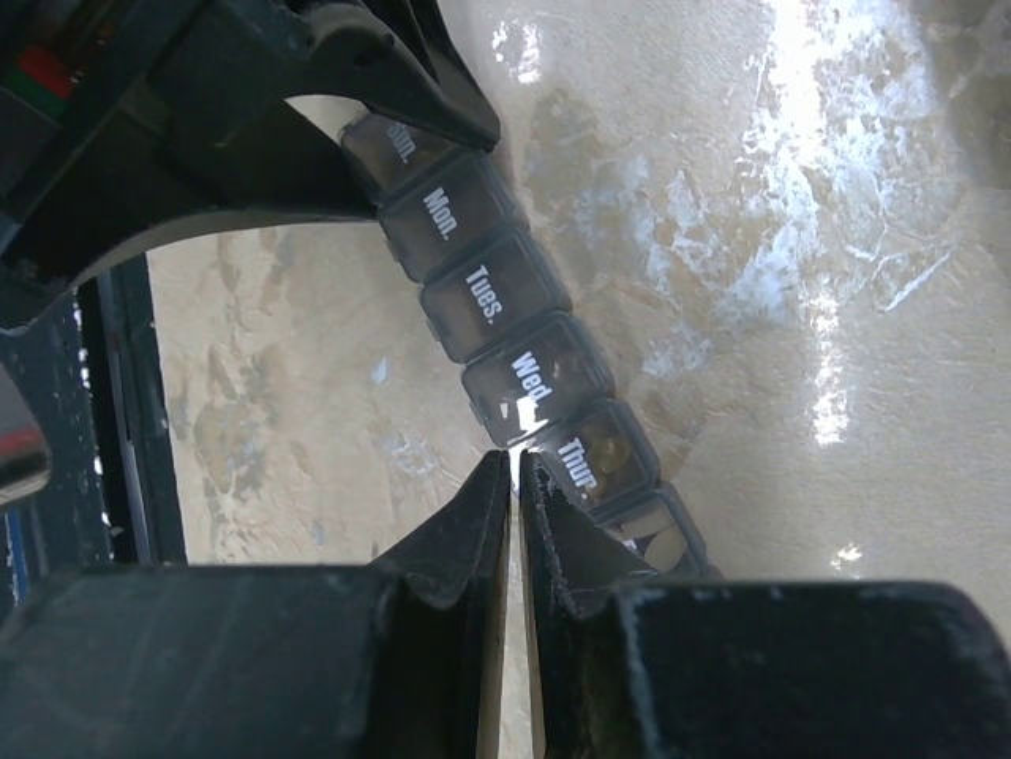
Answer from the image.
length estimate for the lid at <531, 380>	4 centimeters
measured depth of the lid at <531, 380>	18 centimeters
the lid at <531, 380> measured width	3 centimeters
